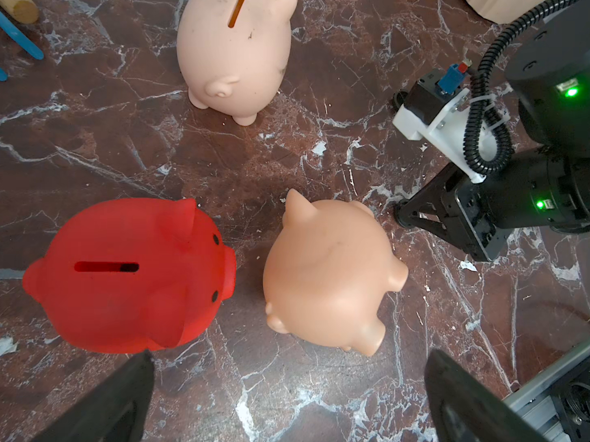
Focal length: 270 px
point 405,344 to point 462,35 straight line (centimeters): 46.6
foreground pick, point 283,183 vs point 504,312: point 283,183
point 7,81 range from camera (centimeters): 23.4
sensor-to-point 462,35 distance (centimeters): 45.1
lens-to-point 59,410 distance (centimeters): 21.0
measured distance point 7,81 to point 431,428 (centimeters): 52.9
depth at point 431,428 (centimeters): 30.9
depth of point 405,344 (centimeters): 31.7
